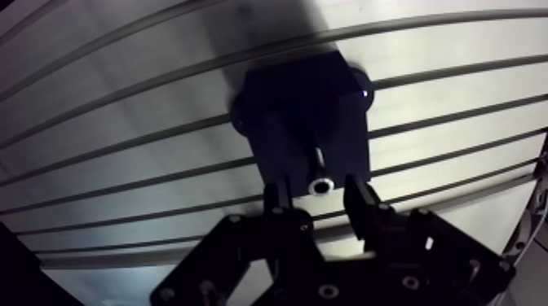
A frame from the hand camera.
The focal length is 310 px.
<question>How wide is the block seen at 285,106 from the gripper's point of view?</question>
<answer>Somewhere near 7.5 cm.</answer>
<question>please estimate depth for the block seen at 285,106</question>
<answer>18.0 cm from the camera.</answer>
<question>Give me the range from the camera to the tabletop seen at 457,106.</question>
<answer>Estimated at 25.1 cm.</answer>
